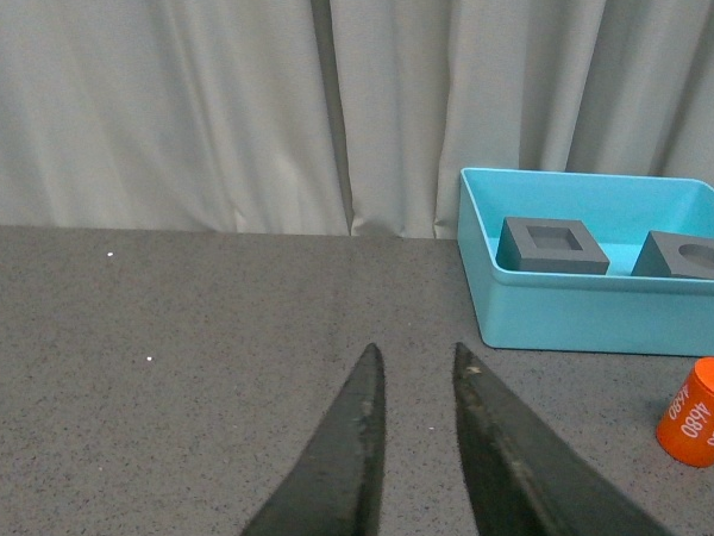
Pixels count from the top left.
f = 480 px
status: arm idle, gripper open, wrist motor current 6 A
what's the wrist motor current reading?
The wrist motor current is 6 A.
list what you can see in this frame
I can see an open bin, two blocks with recesses, a small cylinder, a speckled surface, a curtain and the gripper's fingers.
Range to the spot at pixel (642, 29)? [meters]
0.536m
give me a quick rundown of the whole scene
A dark speckled surface sits in front of a pale grey curtain, with the two gripper fingers reaching in from the bottom. On the right there's a light blue bin holding two dark grey blocks, and an orange cylinder with printed numbers is in front of it at the frame edge. The left side of the surface is mostly clear.
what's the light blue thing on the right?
It's an open-topped bin with rounded corners.
